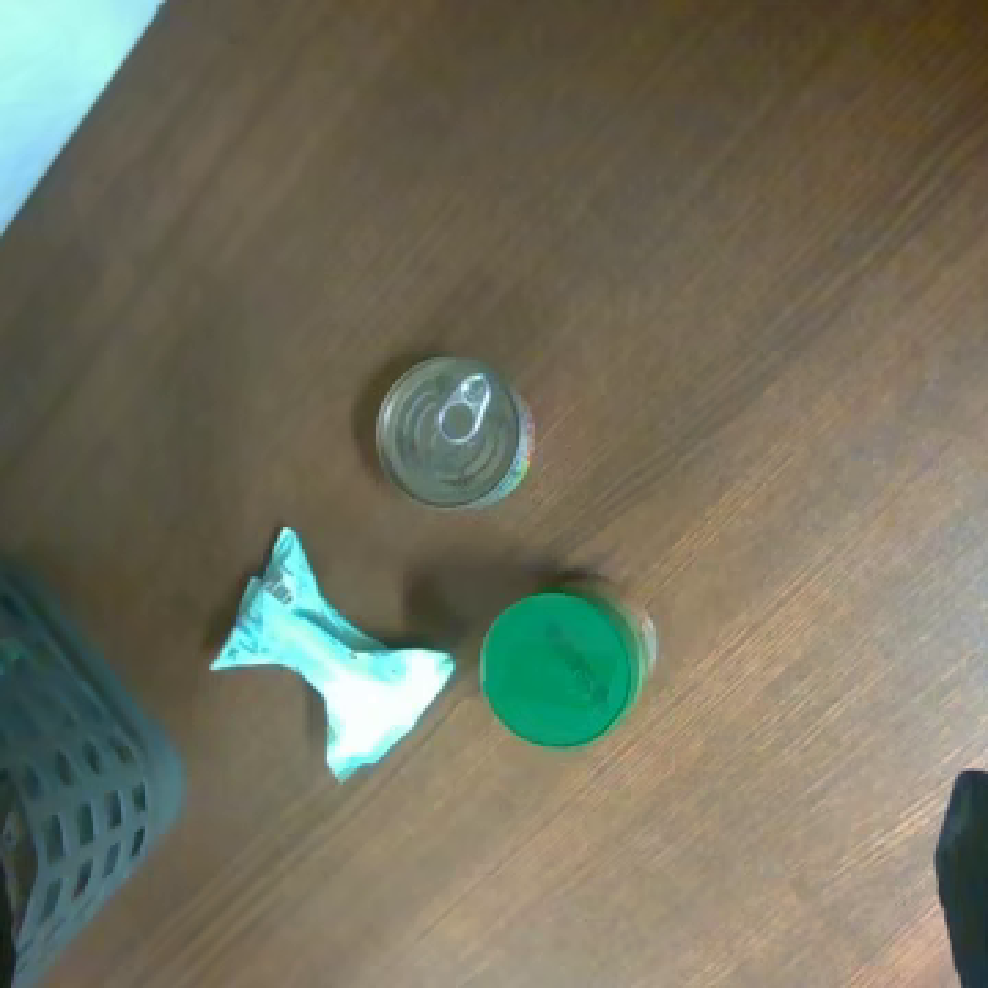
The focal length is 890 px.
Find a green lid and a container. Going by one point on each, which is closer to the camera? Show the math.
Green lid: pixel (558, 649), depth ≈ 37.2 cm
Container: pixel (454, 415), depth ≈ 44.2 cm
Depths: 37.2 < 44.2
Closer to the camera: green lid
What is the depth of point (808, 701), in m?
0.422
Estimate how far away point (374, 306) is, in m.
0.491
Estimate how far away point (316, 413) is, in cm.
50.0
